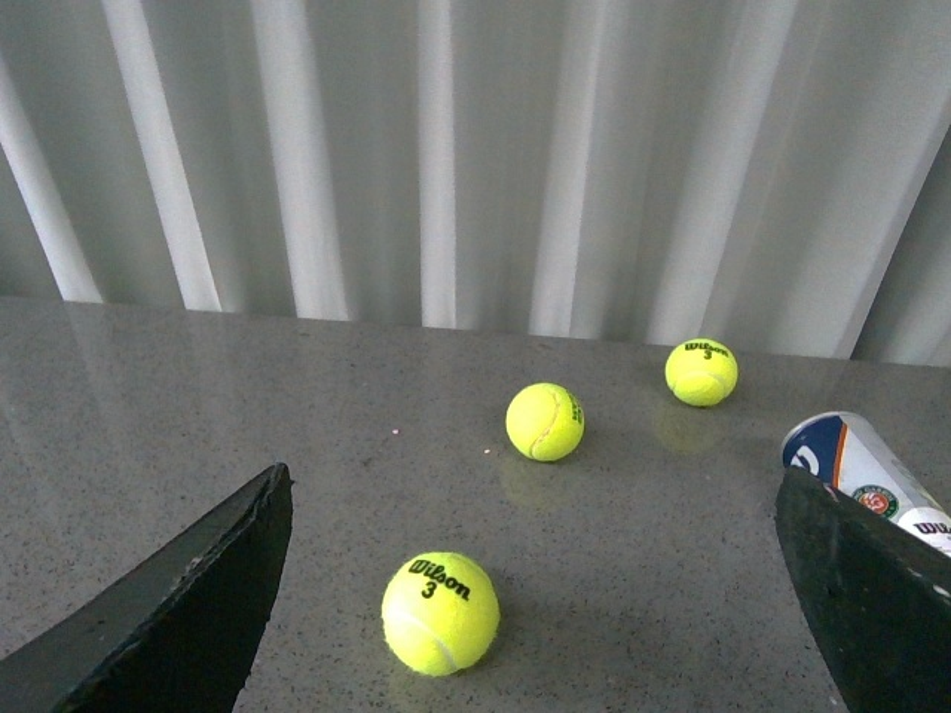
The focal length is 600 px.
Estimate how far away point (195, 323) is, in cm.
70.8
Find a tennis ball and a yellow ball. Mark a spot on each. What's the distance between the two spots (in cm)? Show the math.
Tennis ball: pixel (440, 605), depth ≈ 32.8 cm
Yellow ball: pixel (702, 370), depth ≈ 58.0 cm
Difference in the image plane ≈ 27.3 cm
Depth difference = 58.0 - 32.8 = 25.2 cm
Distance = √(difference in the image plane² + depth difference²) = √(27.3² + 25.2²) = 37.2 cm
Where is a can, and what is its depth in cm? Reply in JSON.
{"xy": [837, 444], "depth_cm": 41.0}
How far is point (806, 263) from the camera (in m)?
0.664
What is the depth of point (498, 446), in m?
0.534
